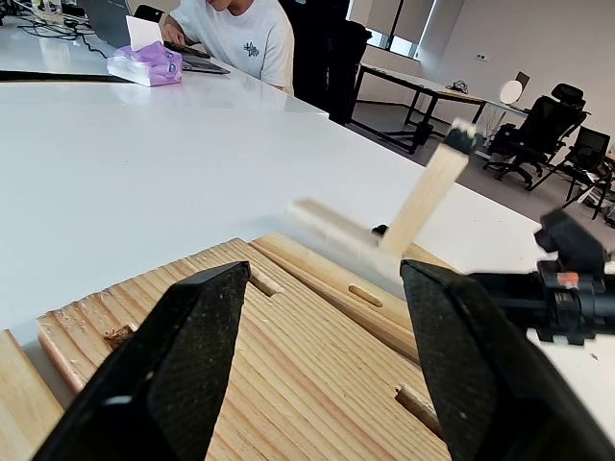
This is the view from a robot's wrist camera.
The camera's distance to the spot at pixel (x=253, y=376) comes out to 16cm.
Relative to the camera, the spot at pixel (x=501, y=321) sits at a depth of 6cm.
The Euclidean distance from the spot at pixel (x=501, y=321) to the spot at pixel (x=135, y=74) measures 79cm.
Relative to the camera, the spot at pixel (x=258, y=255) sits at a depth of 25cm.
Weighing the spot at pixel (x=173, y=384) against the spot at pixel (x=135, y=74) for camera distance, the nearer is the spot at pixel (x=173, y=384).
In the comparison between the spot at pixel (x=411, y=399) and the spot at pixel (x=332, y=277), the closer to the camera is the spot at pixel (x=411, y=399).
